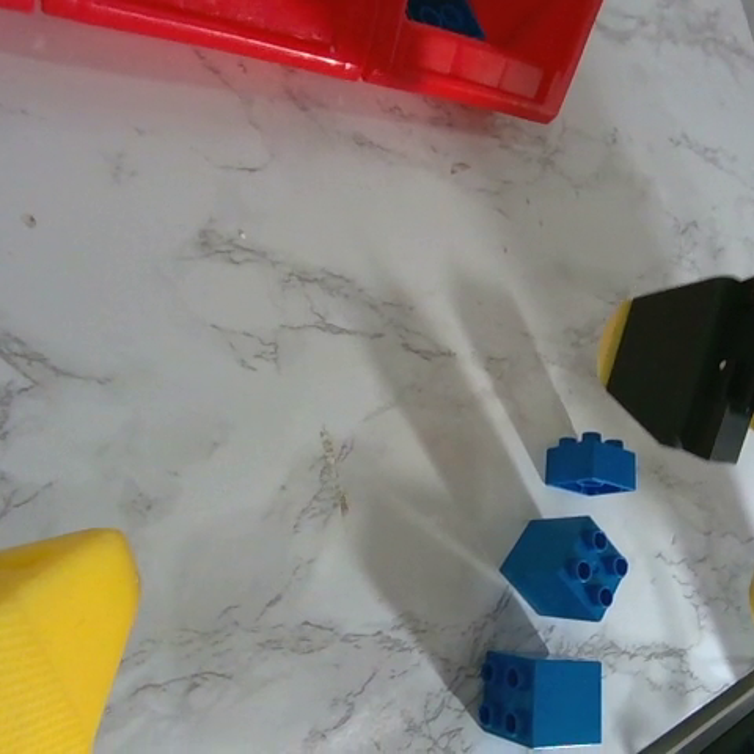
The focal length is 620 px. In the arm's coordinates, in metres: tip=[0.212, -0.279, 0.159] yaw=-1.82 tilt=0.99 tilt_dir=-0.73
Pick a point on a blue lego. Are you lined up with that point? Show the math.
Blue lego: pixel (539, 699)
Where the gripper would land if lowered straight down: (197, 567)
Gap right in the picture ~ 0.126 m
Gap up in the picture ~ -0.046 m
Picture right, in the arm's axes = (cos(yaw), sin(yaw)) = (cos(-1.82), sin(-1.82)) = (-0.247, -0.969)
Picture up, in the arm's axes = (-sin(yaw), cos(yaw)) = (0.969, -0.247)
Move = gap right * picture right + gap up * picture up = 0.126 * (-0.247, -0.969) + (-0.046) * (0.969, -0.247) = (-0.076, -0.111) m
New position = tip + move = (0.212, -0.279) + (-0.076, -0.111) = (0.136, -0.390) m
Distance to move = sqrt((-0.076)**2 + (-0.111)**2) = 0.135 m
Lined up (within 0.02 m)? 0.135 >= 0.02, so no
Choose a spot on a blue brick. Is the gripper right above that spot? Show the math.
Blue brick: pixel (591, 467)
Where the gripper would land if lowered straight down: (197, 567)
Gap right in the picture ~ 0.165 m
Gap up in the picture ~ 0.049 m
Picture right, in the arm's axes = (cos(yaw), sin(yaw)) = (cos(-1.82), sin(-1.82)) = (-0.247, -0.969)
Picture up, in the arm's axes = (-sin(yaw), cos(yaw)) = (0.969, -0.247)
Move = gap right * picture right + gap up * picture up = 0.165 * (-0.247, -0.969) + 0.049 * (0.969, -0.247) = (0.007, -0.172) m
New position = tip + move = (0.212, -0.279) + (0.007, -0.172) = (0.219, -0.451) m
Distance to move = sqrt(0.007**2 + (-0.172)**2) = 0.172 m
Lined up (within 0.02 m)? 0.172 >= 0.02, so no
